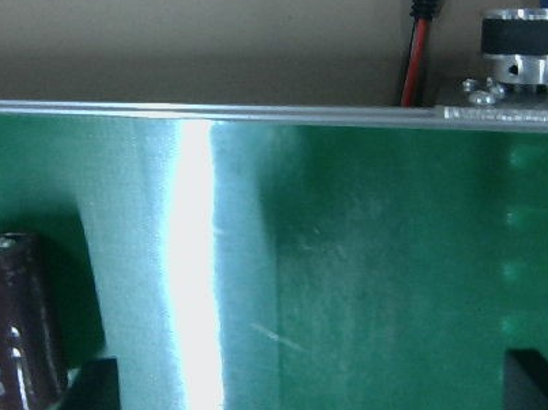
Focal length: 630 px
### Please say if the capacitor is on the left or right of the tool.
left

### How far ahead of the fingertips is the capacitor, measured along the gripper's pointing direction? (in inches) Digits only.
1.2

